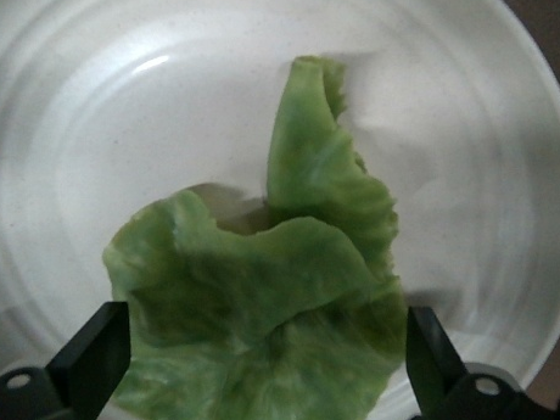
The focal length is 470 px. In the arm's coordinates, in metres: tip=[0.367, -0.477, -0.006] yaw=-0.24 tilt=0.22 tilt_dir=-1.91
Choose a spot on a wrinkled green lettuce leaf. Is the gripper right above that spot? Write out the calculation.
Wrinkled green lettuce leaf: pixel (268, 332)
Spot straight below the gripper: (268, 328)
Gap right in the image ≈ 0.001 m
Gap up in the image ≈ 0.012 m
Image right, in the arm's axes = (cos(yaw), sin(yaw)) = (cos(-0.24), sin(-0.24)) = (0.971, -0.238)
Image up, in the arm's axes = (-sin(yaw), cos(yaw)) = (0.238, 0.971)
Move = gap right * image right + gap up * image up = 0.001 * (0.971, -0.238) + 0.012 * (0.238, 0.971) = (0.004, 0.011) m
New position = tip + move = (0.367, -0.477) + (0.004, 0.011) = (0.371, -0.466) m
Distance to move = sqrt(0.004^2 + 0.011^2) = 0.012 m
Lined up (within 0.02 m)? 0.012 < 0.02, so yes
